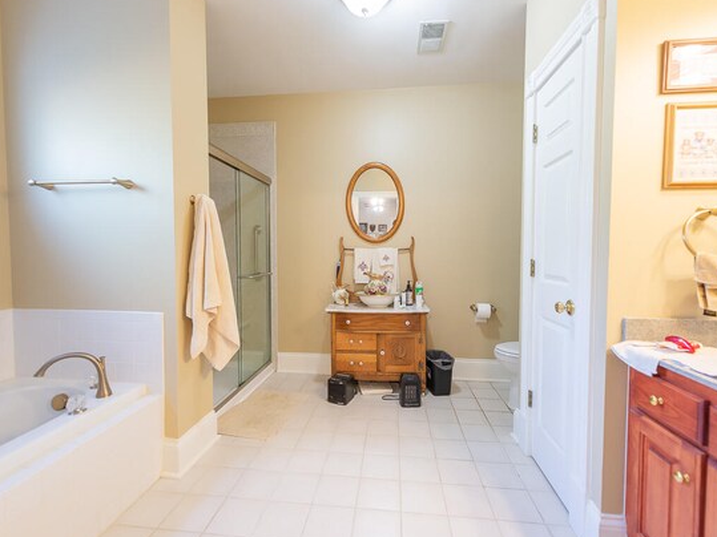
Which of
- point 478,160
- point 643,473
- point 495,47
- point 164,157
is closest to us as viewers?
point 643,473

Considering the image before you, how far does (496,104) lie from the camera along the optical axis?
2.98m

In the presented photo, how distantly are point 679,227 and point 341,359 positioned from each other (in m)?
2.21

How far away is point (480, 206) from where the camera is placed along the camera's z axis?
3.05 m

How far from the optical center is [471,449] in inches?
78.7

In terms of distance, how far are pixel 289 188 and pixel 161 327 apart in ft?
6.13

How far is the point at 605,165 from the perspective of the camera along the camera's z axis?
1.25 m

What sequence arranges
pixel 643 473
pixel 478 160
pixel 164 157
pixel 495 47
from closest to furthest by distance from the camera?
pixel 643 473 → pixel 164 157 → pixel 495 47 → pixel 478 160

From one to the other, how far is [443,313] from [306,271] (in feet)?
4.47

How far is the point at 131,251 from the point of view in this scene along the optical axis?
5.62ft

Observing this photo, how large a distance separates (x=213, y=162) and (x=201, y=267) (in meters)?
1.11

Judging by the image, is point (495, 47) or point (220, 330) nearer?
point (220, 330)

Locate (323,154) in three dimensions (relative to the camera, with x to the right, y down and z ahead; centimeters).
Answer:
(-33, -109, 313)

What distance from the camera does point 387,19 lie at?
210 centimetres

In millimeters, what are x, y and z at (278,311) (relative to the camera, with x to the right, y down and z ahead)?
(-796, 427, 3266)

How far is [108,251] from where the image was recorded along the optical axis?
67.9 inches

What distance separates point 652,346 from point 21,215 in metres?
3.01

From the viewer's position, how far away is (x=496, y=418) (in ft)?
7.84

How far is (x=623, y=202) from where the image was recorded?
122cm

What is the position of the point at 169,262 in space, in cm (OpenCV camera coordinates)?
(-98, -3, 169)

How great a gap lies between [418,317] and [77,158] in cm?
243

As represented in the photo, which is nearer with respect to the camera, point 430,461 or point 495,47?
point 430,461

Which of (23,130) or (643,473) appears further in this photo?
(23,130)
